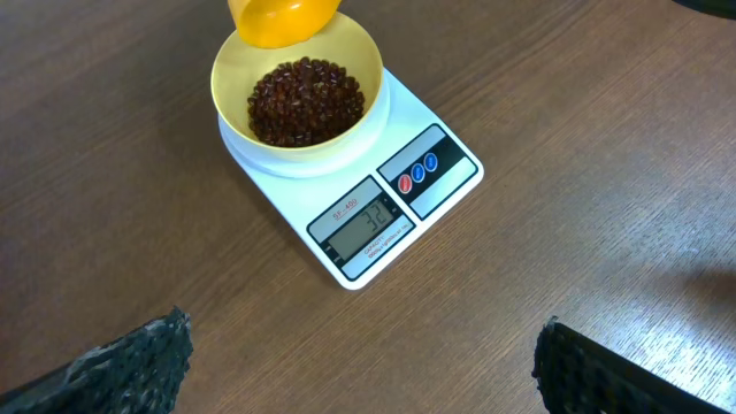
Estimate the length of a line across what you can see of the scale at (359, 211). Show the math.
True span ≈ 15.0 cm
Edges: (281, 212), (413, 96)
Span in the image = √((413 - 281)² + (212 - 96)²) = 176 px
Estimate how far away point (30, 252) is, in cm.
30.3
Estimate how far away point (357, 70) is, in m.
0.29
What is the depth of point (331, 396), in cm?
27.0
